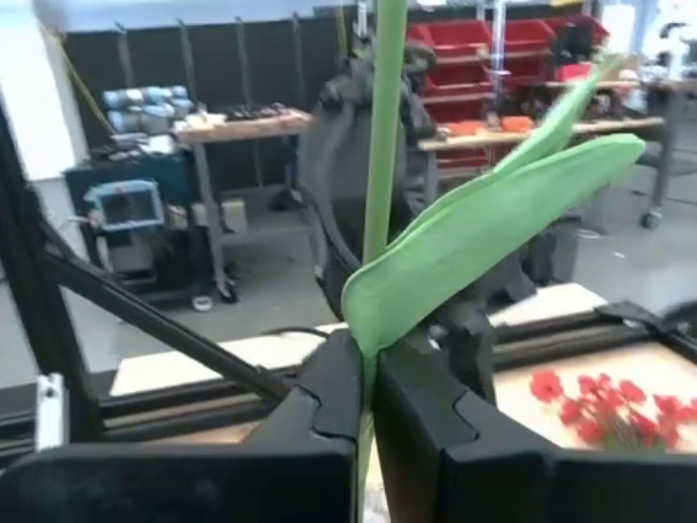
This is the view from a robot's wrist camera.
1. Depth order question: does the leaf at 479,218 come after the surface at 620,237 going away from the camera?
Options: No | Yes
No
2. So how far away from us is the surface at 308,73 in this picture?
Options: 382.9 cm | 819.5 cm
382.9 cm
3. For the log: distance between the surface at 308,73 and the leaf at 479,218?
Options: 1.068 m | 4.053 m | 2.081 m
4.053 m
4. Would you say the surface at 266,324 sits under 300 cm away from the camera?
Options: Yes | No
Yes
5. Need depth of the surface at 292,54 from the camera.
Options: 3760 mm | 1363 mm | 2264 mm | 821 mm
3760 mm
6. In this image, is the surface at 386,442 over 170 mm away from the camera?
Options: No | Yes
No
